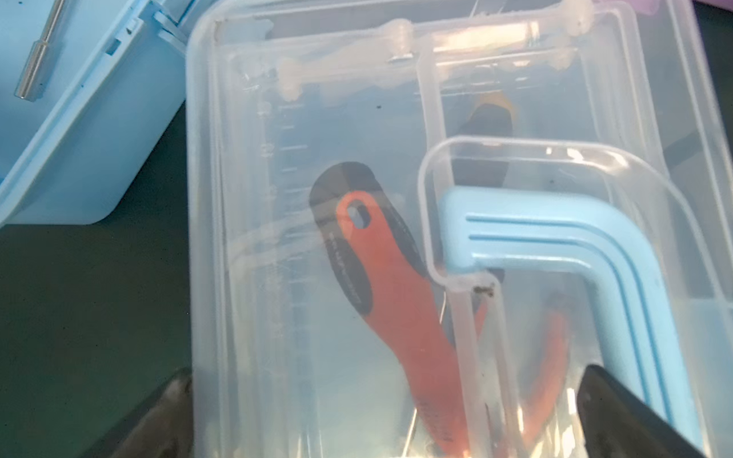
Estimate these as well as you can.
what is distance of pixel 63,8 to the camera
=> 22.9 centimetres.
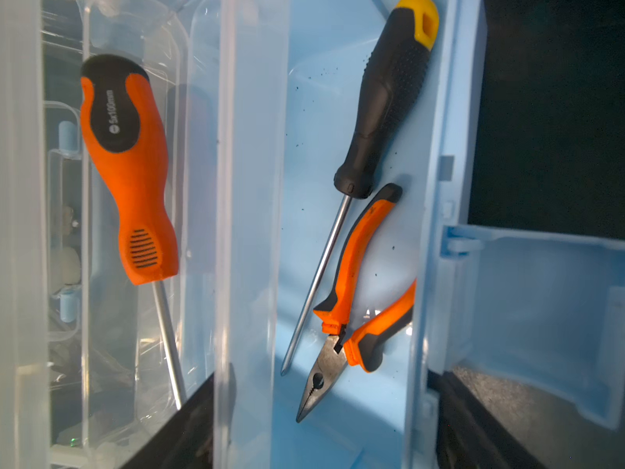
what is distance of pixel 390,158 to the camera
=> 15.9 centimetres.
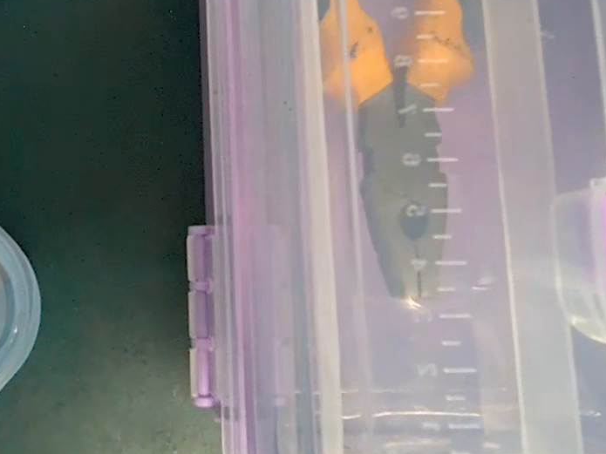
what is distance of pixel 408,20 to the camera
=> 16.8 centimetres.
